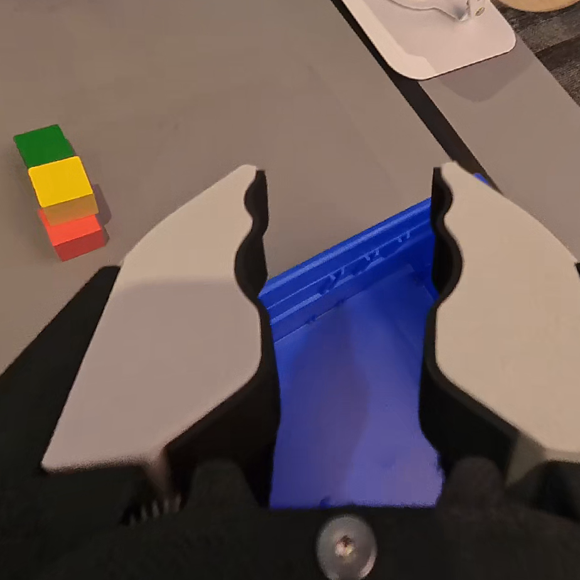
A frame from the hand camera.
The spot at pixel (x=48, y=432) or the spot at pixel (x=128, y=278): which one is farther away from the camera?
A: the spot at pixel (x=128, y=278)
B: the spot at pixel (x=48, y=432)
A
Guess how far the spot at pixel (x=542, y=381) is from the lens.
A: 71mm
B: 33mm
A
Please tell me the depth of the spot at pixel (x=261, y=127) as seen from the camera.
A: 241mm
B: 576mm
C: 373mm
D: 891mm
C
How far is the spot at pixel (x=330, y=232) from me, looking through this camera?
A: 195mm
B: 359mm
B
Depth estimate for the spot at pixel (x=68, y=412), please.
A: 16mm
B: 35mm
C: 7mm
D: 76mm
D
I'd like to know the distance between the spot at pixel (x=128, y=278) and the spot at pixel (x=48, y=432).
29mm
